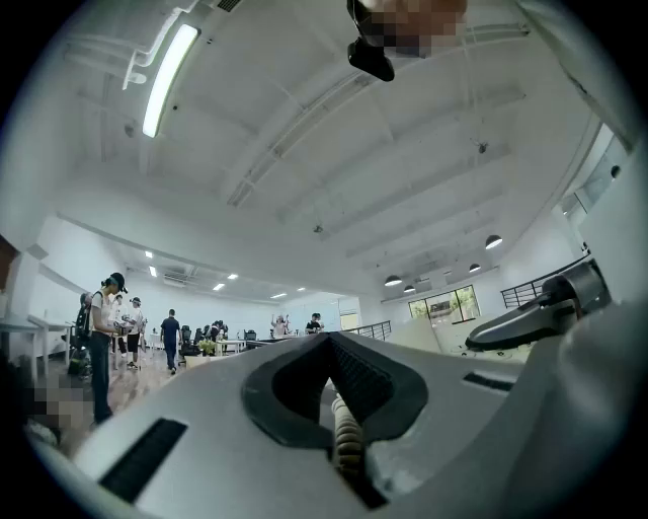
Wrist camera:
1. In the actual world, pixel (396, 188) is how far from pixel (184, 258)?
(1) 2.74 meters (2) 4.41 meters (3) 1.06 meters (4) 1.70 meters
(2)
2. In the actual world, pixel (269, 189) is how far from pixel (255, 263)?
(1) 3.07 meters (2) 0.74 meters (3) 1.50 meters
(3)
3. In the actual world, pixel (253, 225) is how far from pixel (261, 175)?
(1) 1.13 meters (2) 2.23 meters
(1)
